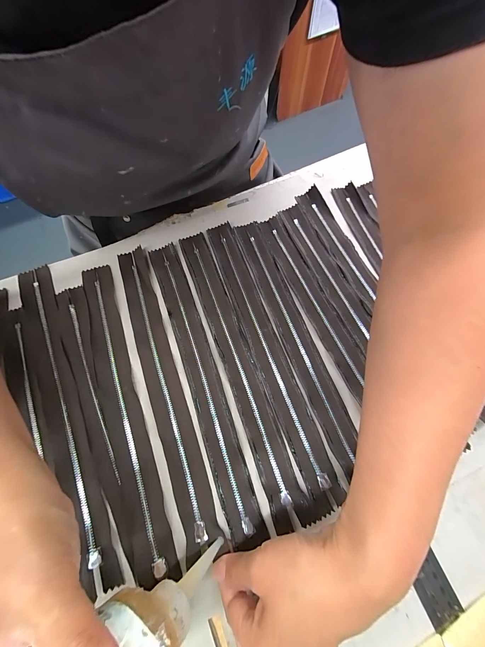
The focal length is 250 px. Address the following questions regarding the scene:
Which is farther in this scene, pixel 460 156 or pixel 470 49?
pixel 460 156

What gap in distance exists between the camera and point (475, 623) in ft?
0.642

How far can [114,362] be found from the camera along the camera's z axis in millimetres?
259

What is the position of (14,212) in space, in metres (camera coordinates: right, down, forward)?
(-1.135, -0.554, 1.252)

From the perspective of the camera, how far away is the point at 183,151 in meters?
0.207

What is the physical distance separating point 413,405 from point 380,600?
96mm

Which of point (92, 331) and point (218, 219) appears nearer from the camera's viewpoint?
point (92, 331)

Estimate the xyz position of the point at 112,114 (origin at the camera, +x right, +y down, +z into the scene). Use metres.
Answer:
(-0.082, -0.131, 0.159)

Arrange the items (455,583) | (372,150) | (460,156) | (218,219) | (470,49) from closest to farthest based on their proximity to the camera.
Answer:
(470,49) → (460,156) → (372,150) → (455,583) → (218,219)

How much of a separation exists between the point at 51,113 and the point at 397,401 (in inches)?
10.82

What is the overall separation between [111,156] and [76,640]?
274 millimetres

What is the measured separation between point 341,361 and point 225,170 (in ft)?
0.861

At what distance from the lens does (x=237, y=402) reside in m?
0.252

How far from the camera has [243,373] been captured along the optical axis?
0.261m

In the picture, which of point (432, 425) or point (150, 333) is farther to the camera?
point (150, 333)

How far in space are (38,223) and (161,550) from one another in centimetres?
152.6

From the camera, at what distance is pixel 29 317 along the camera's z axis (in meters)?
0.269

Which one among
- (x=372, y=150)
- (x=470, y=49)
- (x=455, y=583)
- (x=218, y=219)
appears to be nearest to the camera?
(x=470, y=49)

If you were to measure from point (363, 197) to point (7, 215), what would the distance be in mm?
1650

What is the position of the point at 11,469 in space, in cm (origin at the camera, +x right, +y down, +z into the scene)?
(-13.9, 8.8, 15.2)

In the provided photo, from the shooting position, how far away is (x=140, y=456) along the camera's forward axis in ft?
0.764

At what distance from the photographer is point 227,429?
0.798 ft

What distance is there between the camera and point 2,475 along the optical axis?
5.79 inches
